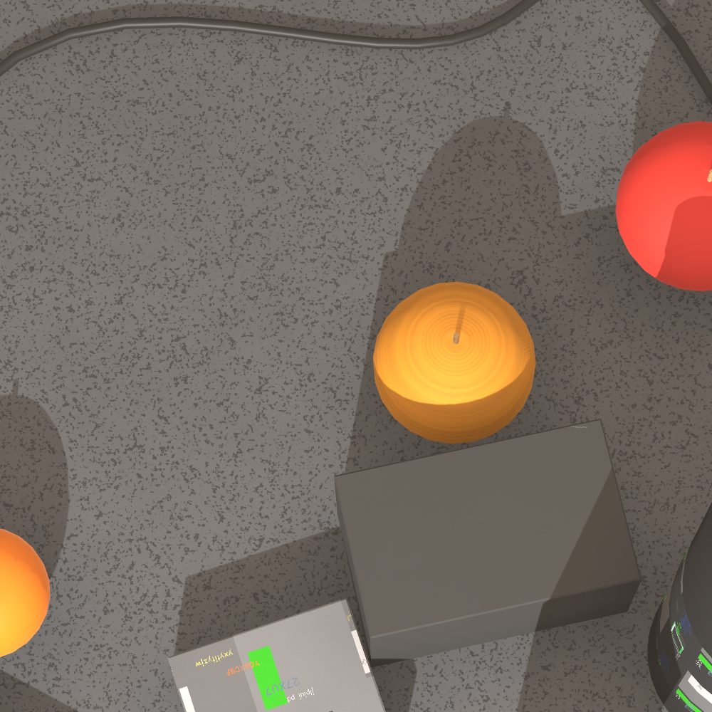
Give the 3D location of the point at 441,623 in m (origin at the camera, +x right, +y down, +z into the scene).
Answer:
(0.037, 0.116, 1.156)

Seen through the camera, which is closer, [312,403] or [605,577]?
[605,577]

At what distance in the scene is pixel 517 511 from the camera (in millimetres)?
1168

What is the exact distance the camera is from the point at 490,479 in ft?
3.846

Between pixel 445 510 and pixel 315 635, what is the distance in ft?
0.290

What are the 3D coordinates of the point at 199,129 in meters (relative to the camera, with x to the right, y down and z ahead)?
(-0.077, -0.111, 1.301)

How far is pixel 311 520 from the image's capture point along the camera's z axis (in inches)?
49.04

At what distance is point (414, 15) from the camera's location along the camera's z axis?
4.320 ft

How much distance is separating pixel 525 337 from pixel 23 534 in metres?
0.252

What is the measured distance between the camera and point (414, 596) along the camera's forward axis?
1158mm

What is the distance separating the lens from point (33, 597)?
119.4 centimetres

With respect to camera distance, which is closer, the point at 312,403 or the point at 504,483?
the point at 504,483

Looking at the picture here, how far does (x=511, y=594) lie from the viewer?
1.158 metres

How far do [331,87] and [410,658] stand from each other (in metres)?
0.285

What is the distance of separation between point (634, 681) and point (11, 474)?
1.003ft

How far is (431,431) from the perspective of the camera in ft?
3.978

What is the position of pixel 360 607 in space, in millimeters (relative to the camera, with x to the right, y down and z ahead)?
(2, 113, 1195)

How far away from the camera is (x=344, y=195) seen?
1.291 m

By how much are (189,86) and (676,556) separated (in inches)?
12.97

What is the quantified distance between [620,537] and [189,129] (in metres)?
0.306
